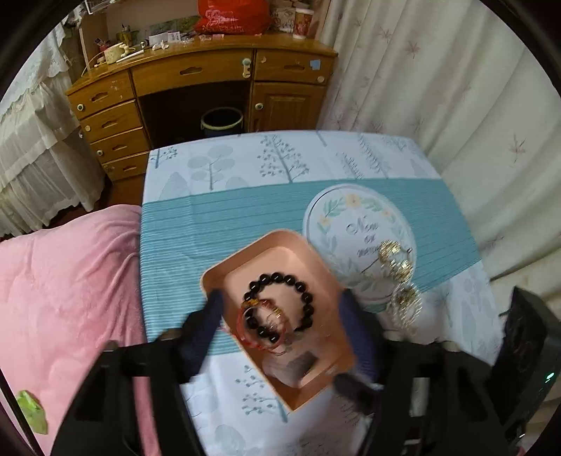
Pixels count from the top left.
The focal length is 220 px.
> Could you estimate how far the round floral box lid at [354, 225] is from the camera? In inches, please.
It's roughly 13 inches from the lens.
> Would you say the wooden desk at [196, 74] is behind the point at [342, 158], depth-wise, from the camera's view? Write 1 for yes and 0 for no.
1
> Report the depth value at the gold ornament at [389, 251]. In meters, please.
Roughly 0.31 meters from the viewpoint.
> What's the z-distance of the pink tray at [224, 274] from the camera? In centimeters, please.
It's roughly 26 centimeters from the lens.
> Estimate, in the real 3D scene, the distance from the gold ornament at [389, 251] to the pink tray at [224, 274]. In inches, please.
Looks like 10 inches.
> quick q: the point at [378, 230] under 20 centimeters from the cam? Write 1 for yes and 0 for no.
0
